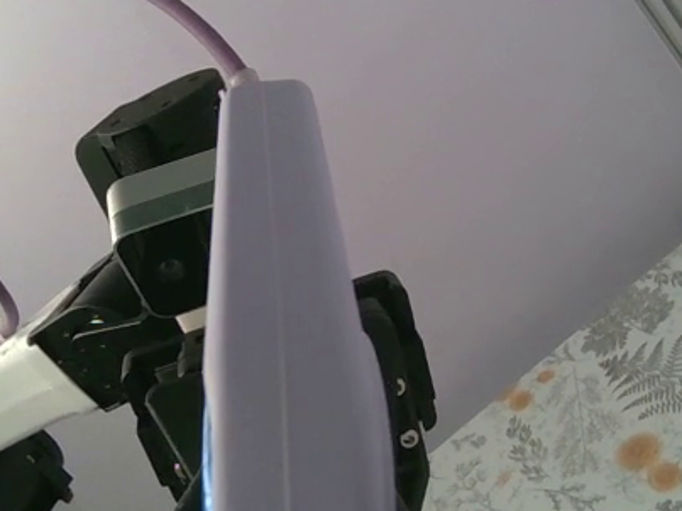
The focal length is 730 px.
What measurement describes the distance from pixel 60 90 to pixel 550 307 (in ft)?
2.049

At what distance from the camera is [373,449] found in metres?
0.070

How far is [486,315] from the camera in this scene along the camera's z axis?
90.2 centimetres

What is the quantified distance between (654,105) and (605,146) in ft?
0.237

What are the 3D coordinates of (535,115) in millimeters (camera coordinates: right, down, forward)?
(221, -160, 849)

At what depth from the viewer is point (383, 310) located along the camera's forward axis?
0.236m

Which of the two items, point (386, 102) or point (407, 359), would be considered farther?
point (386, 102)

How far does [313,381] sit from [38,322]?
335 mm

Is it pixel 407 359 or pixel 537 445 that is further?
pixel 537 445

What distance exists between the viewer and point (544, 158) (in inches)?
33.97

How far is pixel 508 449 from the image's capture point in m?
0.791

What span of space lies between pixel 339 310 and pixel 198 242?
144mm

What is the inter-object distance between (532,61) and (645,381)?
36.4cm

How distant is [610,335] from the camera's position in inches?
32.13

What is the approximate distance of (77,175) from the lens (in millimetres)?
775

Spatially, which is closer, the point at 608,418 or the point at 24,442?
the point at 24,442

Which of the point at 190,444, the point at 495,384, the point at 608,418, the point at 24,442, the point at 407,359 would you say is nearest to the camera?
the point at 190,444

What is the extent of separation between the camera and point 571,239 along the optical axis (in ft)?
2.931

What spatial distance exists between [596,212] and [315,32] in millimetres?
396

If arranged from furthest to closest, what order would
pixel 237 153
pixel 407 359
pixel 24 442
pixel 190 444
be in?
pixel 24 442, pixel 407 359, pixel 190 444, pixel 237 153

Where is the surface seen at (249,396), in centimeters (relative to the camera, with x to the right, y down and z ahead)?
(-0.9, 1.4, 7.1)

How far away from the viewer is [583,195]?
0.882 m

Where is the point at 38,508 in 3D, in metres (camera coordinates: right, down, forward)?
(-0.218, 0.182, 0.509)
